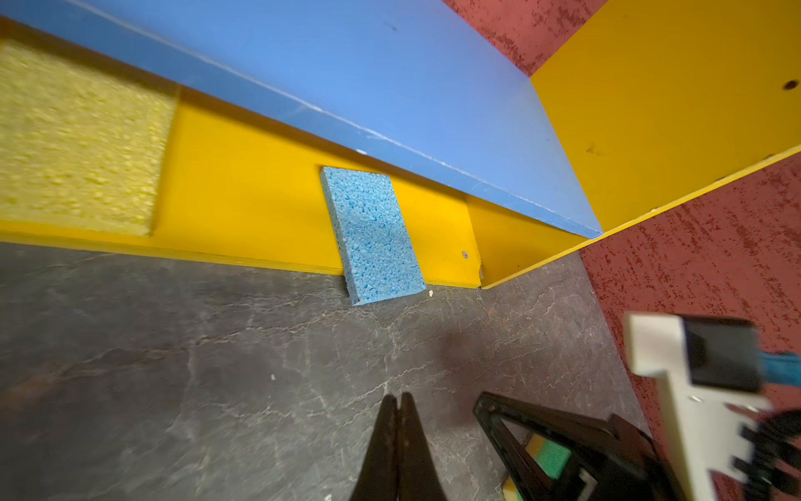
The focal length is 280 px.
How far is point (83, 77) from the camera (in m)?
0.170
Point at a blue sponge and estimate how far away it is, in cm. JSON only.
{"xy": [379, 259], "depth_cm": 25.0}
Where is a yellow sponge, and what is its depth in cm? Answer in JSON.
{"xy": [87, 112], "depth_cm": 16.4}
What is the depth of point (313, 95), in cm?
10.6
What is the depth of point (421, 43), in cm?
18.8
